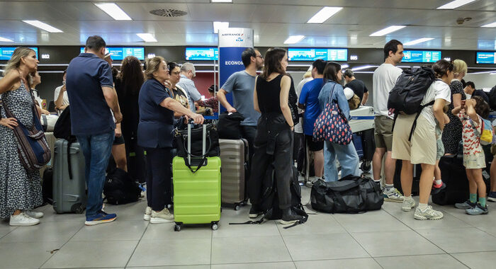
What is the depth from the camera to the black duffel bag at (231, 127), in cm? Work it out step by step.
Edge pixels: (232, 113), (232, 139)
True size across the view ≈ 26.3 cm
Size in pixels = 139 - 113 = 26 px
Focal length ≈ 390 px
Depth = focal length · true size / size in pixels = 390 · 26.3 / 26 = 394.5 cm
